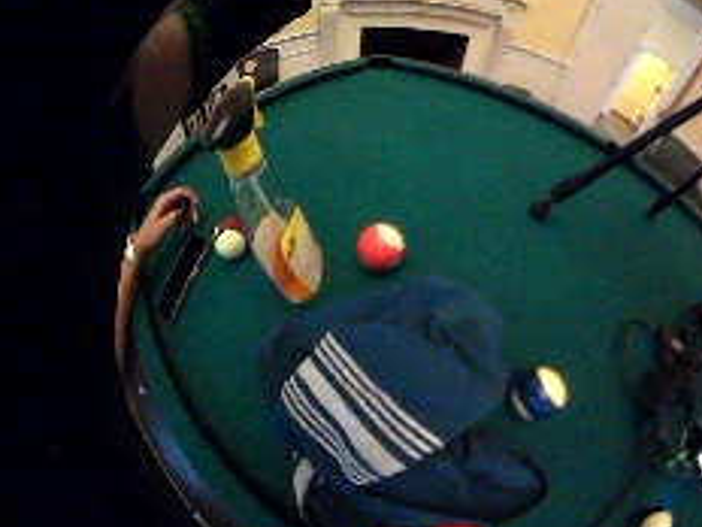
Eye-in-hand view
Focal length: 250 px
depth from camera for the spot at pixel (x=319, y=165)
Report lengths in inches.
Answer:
18.6 in
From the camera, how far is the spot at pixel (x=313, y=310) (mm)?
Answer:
302 mm
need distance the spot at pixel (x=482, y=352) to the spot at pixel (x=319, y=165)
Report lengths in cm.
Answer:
43.2 cm
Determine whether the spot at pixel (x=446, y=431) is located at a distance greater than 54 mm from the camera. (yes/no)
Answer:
yes
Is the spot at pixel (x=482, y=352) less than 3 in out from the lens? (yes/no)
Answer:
no
